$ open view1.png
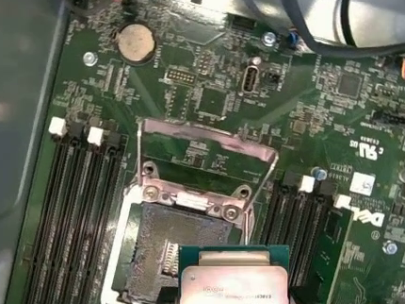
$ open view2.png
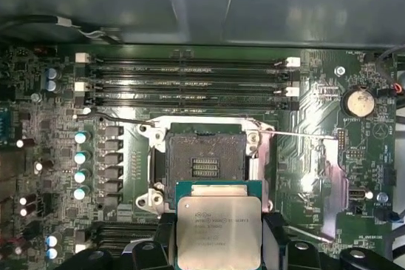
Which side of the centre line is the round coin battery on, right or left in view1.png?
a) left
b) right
a) left
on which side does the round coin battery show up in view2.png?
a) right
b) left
a) right
